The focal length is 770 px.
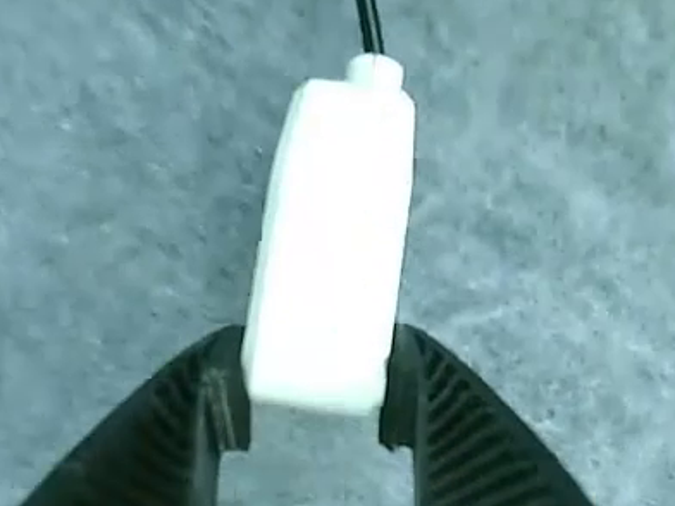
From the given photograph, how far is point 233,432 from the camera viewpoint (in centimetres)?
10.8

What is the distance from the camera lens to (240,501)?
6.61 inches

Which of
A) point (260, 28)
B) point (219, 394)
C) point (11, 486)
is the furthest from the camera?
point (11, 486)

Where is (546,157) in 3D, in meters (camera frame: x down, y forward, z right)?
(-0.019, 0.149, 0.041)

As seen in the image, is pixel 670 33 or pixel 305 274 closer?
pixel 305 274

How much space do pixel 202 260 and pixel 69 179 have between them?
2.9 centimetres

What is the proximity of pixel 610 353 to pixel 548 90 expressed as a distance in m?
0.056

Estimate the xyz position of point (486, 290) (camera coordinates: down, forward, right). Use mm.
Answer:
(7, 156, 30)

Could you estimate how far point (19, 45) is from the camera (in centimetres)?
14.2

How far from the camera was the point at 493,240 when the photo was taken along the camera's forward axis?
153 mm

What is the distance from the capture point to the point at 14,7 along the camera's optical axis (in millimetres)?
140

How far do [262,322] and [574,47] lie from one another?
80mm

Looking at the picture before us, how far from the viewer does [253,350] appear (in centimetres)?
11.5

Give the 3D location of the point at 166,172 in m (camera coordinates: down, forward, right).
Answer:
(-0.015, 0.148, -0.032)

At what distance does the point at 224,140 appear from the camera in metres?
0.146

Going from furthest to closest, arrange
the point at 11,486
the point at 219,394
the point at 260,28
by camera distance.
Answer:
the point at 11,486
the point at 260,28
the point at 219,394

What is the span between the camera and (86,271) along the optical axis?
0.153 meters

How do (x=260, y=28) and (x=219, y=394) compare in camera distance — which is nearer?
(x=219, y=394)

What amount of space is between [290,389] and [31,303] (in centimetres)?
6.8

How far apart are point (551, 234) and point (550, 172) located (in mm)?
13

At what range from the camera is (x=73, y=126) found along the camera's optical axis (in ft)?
0.477

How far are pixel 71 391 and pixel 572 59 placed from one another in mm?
118
